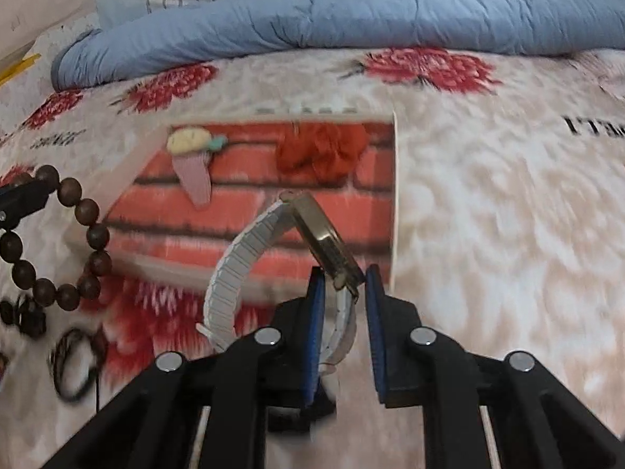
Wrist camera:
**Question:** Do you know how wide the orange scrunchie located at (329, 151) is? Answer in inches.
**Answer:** 2.4 in

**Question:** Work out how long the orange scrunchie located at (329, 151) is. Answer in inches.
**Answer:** 3.6 in

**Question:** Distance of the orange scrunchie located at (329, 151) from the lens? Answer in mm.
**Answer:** 320 mm

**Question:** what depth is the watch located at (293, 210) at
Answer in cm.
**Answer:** 12.4 cm

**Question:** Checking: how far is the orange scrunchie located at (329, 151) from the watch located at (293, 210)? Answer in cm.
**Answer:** 20.1 cm

